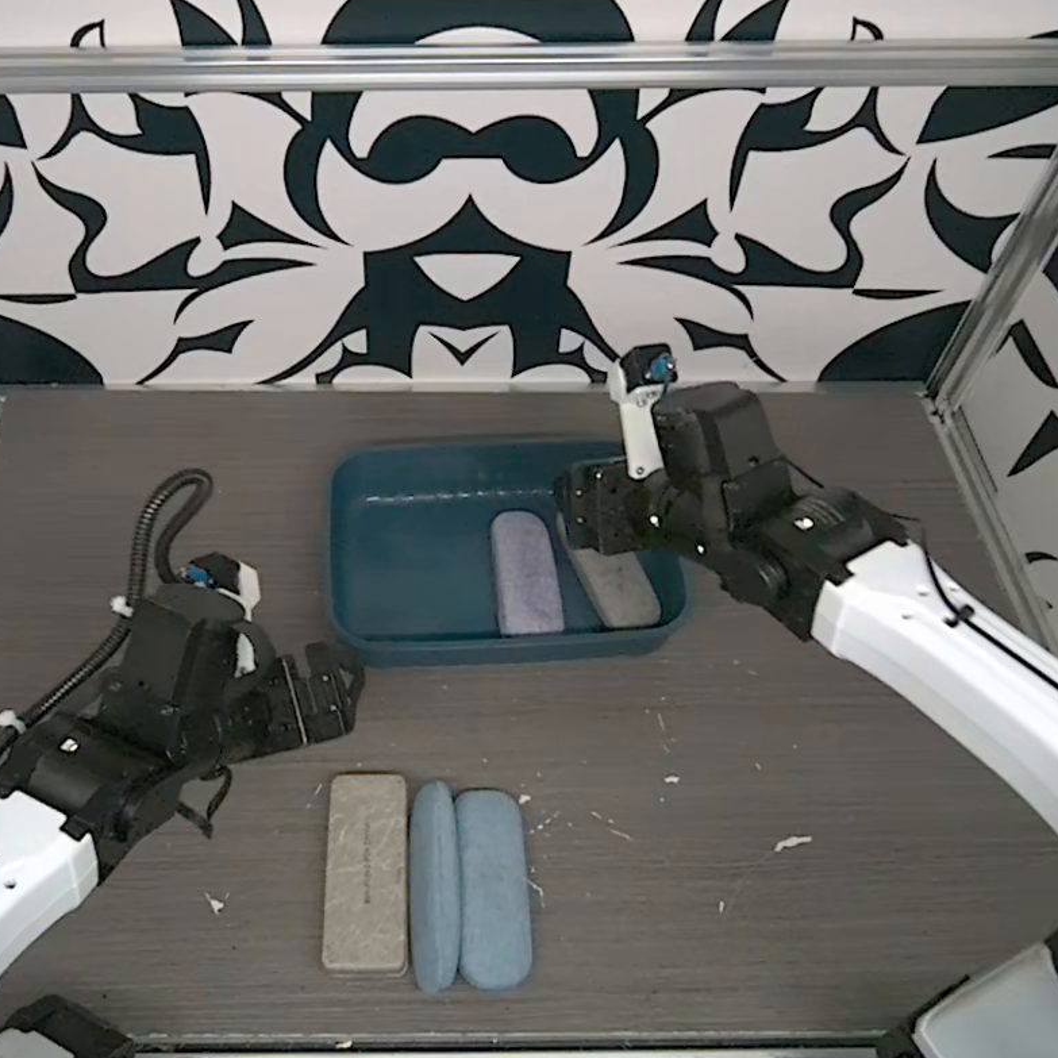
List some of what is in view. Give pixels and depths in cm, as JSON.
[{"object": "beige flat glasses case", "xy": [365, 873], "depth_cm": 83.9}]
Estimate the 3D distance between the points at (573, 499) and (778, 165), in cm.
53.3
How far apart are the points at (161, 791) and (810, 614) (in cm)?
37.8
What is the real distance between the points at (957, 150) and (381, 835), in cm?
88.3
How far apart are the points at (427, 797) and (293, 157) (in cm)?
63.9
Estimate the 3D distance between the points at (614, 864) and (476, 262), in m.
0.644
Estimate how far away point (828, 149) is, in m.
1.037
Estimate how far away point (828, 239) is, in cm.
113.0
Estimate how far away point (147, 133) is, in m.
1.015
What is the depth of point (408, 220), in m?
1.099
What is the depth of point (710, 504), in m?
0.619
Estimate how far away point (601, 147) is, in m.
1.039
